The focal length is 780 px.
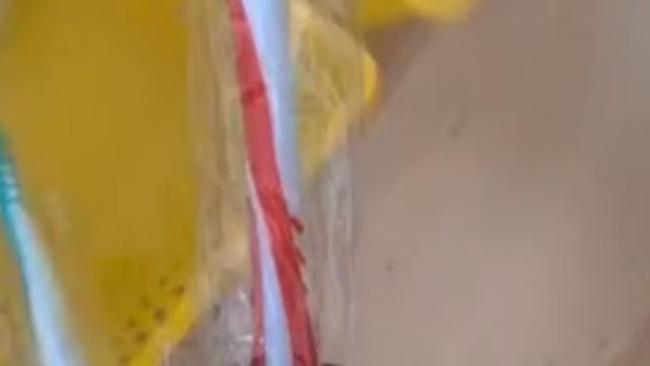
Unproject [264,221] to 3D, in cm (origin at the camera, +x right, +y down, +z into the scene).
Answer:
(-0.9, 0.6, 11.1)

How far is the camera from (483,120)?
25.4 centimetres

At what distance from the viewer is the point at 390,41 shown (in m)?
0.251

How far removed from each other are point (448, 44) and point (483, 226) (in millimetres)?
58

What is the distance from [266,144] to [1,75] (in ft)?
0.456

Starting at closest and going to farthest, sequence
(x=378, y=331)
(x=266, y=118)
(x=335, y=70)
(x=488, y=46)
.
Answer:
(x=266, y=118) < (x=335, y=70) < (x=378, y=331) < (x=488, y=46)

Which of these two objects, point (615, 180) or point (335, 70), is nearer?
point (335, 70)

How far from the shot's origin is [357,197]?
0.240 meters

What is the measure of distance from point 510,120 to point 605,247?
0.164ft

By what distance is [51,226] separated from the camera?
0.215m

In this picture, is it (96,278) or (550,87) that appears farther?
(550,87)

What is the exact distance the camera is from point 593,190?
0.258m

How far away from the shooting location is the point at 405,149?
24.6 cm

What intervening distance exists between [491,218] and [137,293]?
11.1 centimetres

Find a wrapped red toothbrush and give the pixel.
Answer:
(256, 147)

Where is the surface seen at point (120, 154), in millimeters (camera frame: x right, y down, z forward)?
(-60, -8, 224)

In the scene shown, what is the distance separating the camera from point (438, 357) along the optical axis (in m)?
0.239

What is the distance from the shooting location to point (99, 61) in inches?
8.90
